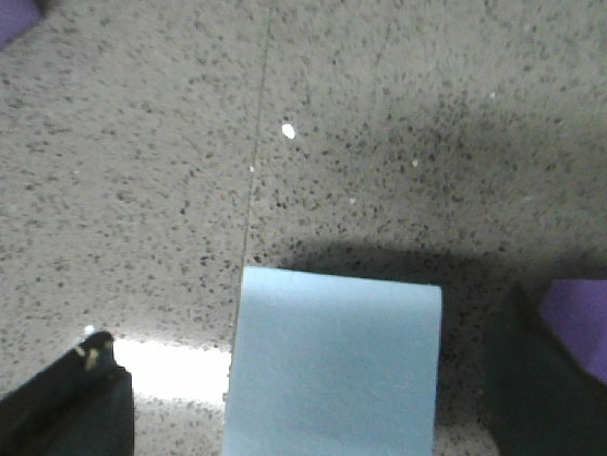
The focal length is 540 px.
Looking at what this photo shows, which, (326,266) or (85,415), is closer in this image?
(85,415)

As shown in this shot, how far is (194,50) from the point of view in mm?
235

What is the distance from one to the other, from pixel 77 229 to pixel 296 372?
0.13m

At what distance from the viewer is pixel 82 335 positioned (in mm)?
225

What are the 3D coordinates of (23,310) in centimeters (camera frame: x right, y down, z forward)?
(-11.9, 3.5, 22.8)

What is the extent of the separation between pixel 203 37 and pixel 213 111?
0.113ft

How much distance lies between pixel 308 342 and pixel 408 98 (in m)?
0.12

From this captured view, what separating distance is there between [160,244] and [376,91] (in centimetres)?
11.1

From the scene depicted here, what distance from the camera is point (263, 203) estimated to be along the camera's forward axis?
0.733ft

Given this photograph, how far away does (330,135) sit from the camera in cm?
22.4

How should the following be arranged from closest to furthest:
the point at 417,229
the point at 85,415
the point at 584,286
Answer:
the point at 85,415
the point at 584,286
the point at 417,229

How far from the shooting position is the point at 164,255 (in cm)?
22.5

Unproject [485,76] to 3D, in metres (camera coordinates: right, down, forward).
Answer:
(0.074, -0.061, 0.220)

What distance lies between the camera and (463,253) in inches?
8.35

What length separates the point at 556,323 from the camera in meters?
0.18

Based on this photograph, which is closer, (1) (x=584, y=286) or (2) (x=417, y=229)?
(1) (x=584, y=286)

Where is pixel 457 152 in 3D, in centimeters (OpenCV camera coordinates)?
(6.2, -3.1, 21.8)

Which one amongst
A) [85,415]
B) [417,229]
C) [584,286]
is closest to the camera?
[85,415]

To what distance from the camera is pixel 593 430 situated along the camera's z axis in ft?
0.25

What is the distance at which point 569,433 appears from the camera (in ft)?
0.27

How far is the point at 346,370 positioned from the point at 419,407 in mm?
22

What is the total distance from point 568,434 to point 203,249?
164mm

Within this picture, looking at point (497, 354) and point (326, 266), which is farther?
point (326, 266)
